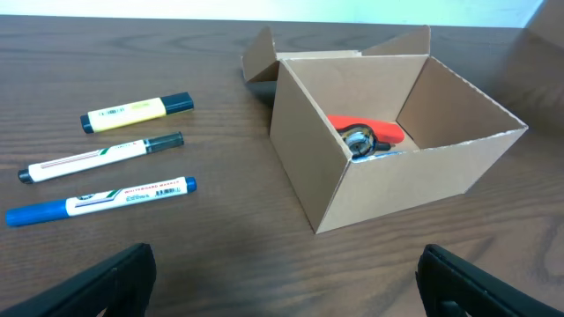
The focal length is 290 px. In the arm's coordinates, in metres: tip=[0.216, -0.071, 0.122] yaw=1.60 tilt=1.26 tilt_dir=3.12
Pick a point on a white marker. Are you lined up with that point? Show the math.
White marker: pixel (40, 172)
Where the gripper would land, going straight down: below the picture
Error right in the picture ≈ -0.195 m
Error up in the picture ≈ 0.121 m
Picture right, in the arm's axes = (cos(yaw), sin(yaw)) = (cos(1.60), sin(1.60)) = (-0.029, 1.000)
Picture up, in the arm's axes = (-sin(yaw), cos(yaw)) = (-1.000, -0.029)
Move = error right × picture right + error up × picture up = -0.195 × (-0.029, 1.000) + 0.121 × (-1.000, -0.029) = (-0.115, -0.199) m
Goal = tip + move = (0.216, -0.071) + (-0.115, -0.199) = (0.101, -0.270) m
Distance to move = √((-0.115)² + (-0.199)²) = 0.230 m
Lined up (within 0.02 m)? 0.230 ≥ 0.02, so no
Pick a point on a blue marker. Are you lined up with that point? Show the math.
Blue marker: pixel (59, 210)
Where the gripper would land, going straight down: below the picture
Error right in the picture ≈ -0.160 m
Error up in the picture ≈ 0.086 m
Picture right, in the arm's axes = (cos(yaw), sin(yaw)) = (cos(1.60), sin(1.60)) = (-0.029, 1.000)
Picture up, in the arm's axes = (-sin(yaw), cos(yaw)) = (-1.000, -0.029)
Move = error right × picture right + error up × picture up = -0.160 × (-0.029, 1.000) + 0.086 × (-1.000, -0.029) = (-0.081, -0.162) m
Goal = tip + move = (0.216, -0.071) + (-0.081, -0.162) = (0.135, -0.233) m
Distance to move = √((-0.081)² + (-0.162)²) = 0.181 m
Lined up (within 0.02 m)? 0.181 ≥ 0.02, so no
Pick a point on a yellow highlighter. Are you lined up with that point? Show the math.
Yellow highlighter: pixel (104, 119)
Where the gripper would land, going straight down: below the picture
Error right in the picture ≈ -0.172 m
Error up in the picture ≈ 0.197 m
Picture right, in the arm's axes = (cos(yaw), sin(yaw)) = (cos(1.60), sin(1.60)) = (-0.029, 1.000)
Picture up, in the arm's axes = (-sin(yaw), cos(yaw)) = (-1.000, -0.029)
Move = error right × picture right + error up × picture up = -0.172 × (-0.029, 1.000) + 0.197 × (-1.000, -0.029) = (-0.192, -0.178) m
Goal = tip + move = (0.216, -0.071) + (-0.192, -0.178) = (0.024, -0.249) m
Distance to move = √((-0.192)² + (-0.178)²) = 0.262 m
Lined up (within 0.02 m)? 0.262 ≥ 0.02, so no
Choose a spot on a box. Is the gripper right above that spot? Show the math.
Box: pixel (384, 83)
Where the gripper would land, going straight down: below the picture
Error right in the picture ≈ 0.131 m
Error up in the picture ≈ 0.261 m
Picture right, in the arm's axes = (cos(yaw), sin(yaw)) = (cos(1.60), sin(1.60)) = (-0.029, 1.000)
Picture up, in the arm's axes = (-sin(yaw), cos(yaw)) = (-1.000, -0.029)
Move = error right × picture right + error up × picture up = 0.131 × (-0.029, 1.000) + 0.261 × (-1.000, -0.029) = (-0.265, 0.123) m
Goal = tip + move = (0.216, -0.071) + (-0.265, 0.123) = (-0.049, 0.052) m
Distance to move = √((-0.265)² + 0.123²) = 0.292 m
Lined up (within 0.02 m)? 0.292 ≥ 0.02, so no
